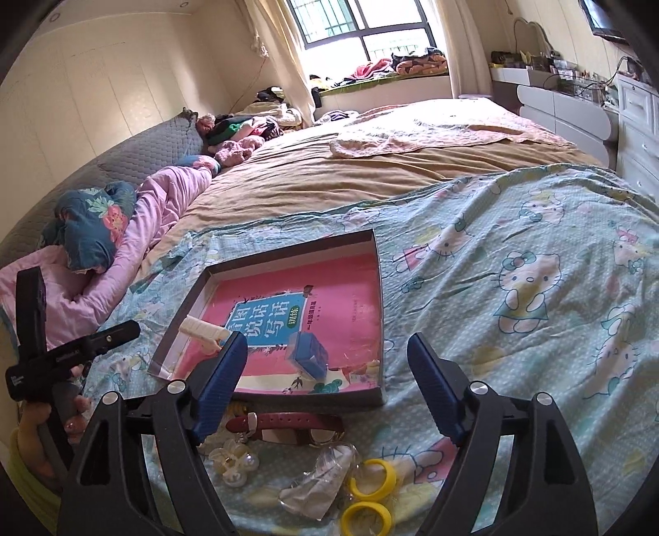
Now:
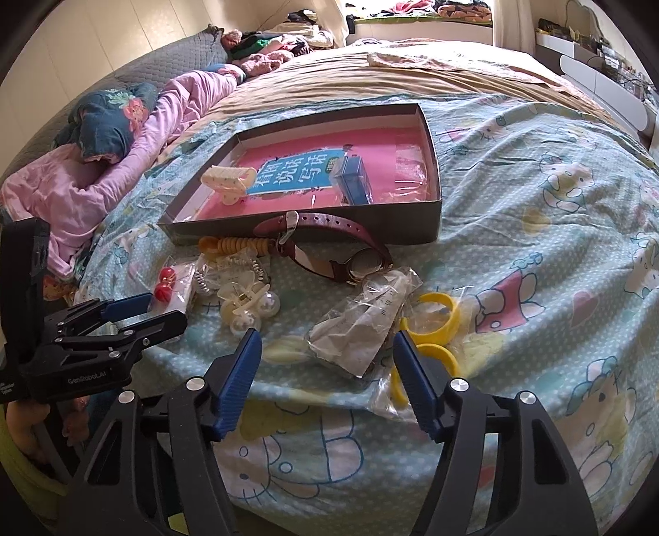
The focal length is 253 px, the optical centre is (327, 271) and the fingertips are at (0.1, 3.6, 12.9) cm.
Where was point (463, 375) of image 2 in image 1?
[394, 523]
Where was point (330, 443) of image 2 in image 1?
out of view
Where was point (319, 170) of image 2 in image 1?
[282, 323]
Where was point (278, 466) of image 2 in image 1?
out of view
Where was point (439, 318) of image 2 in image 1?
[380, 478]
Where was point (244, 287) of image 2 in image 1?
[228, 452]
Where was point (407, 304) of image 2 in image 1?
[355, 467]
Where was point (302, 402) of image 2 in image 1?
[281, 533]
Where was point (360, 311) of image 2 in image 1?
[313, 483]
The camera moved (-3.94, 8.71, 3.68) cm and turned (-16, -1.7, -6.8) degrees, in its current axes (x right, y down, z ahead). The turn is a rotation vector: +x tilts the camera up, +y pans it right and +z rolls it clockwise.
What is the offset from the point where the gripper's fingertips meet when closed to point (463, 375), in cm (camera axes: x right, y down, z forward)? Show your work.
Match in image 1: (394, 523)
Lens distortion: too large to triangulate
Depth ~ 11.0 cm
Right of the camera ~ 7.1 cm
Down from the camera ~ 5.5 cm
Offset = (right, down, depth) - fingertips = (7.1, 5.5, 11.0) - (0.1, 3.6, 12.9) = (7.0, 1.9, -1.9) cm
Between the fingers? no
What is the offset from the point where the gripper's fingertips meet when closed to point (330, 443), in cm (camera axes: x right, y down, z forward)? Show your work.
Match in image 1: out of view, so can't triangulate
Depth ~ 11.6 cm
Right of the camera ~ 0.2 cm
Down from the camera ~ 9.5 cm
Offset = (right, down, depth) - fingertips = (0.2, 9.5, 11.6) - (0.1, 3.6, 12.9) = (0.1, 5.9, -1.3) cm
Between the fingers? no
